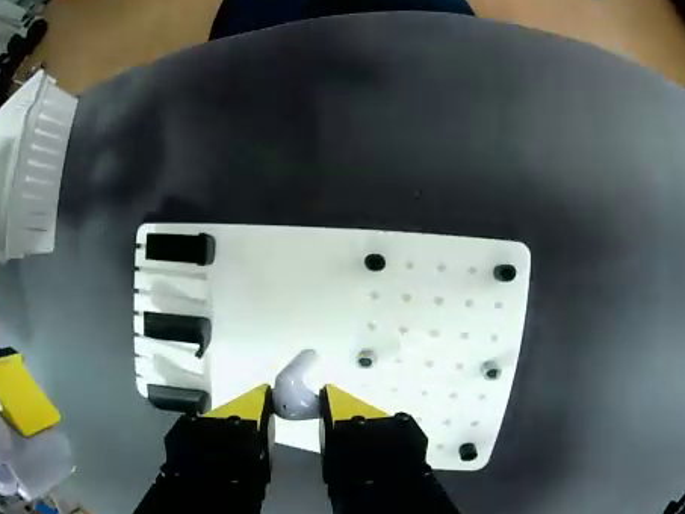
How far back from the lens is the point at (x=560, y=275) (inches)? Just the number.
7.0
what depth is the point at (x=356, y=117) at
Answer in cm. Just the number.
20.8
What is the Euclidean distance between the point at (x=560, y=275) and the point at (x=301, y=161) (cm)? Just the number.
19.4
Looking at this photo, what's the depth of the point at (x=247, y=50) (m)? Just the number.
0.228
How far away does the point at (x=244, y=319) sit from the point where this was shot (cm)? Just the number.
21.1
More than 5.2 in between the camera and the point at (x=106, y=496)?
yes
